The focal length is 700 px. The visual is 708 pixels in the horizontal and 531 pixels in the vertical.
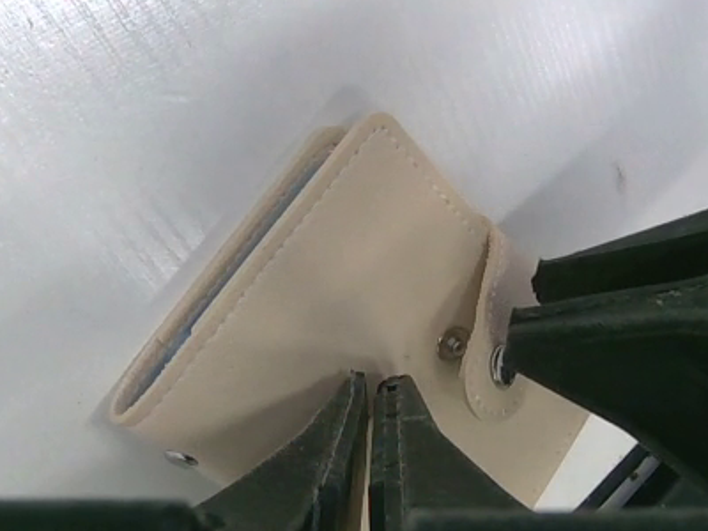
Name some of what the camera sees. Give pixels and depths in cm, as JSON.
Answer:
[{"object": "card holder", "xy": [324, 287], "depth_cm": 14.2}, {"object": "snap strap", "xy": [485, 353], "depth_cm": 16.0}]

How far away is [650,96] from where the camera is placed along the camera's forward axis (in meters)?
0.197

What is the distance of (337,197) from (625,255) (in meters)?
0.059

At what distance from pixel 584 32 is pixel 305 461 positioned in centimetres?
14.0

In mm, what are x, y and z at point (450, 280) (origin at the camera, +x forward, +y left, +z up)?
(156, -22, -3)

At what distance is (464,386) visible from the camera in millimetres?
160

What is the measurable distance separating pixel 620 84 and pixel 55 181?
146 millimetres

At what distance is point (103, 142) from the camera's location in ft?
0.423

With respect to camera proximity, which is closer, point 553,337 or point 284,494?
point 284,494

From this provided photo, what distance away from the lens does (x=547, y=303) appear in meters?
0.149

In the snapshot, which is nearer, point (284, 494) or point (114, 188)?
point (284, 494)

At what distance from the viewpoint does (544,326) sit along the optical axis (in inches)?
5.18

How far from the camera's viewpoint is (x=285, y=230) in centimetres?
13.7

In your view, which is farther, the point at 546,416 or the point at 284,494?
the point at 546,416

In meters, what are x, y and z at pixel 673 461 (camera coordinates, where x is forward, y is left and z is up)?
(0.127, -0.061, -0.038)

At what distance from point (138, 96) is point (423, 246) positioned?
64 millimetres

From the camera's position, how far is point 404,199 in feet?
0.491

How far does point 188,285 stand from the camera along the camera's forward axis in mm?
141
